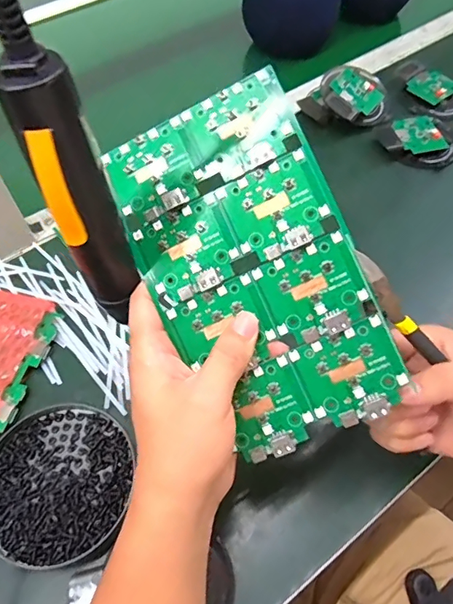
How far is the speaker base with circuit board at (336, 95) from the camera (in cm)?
58.4
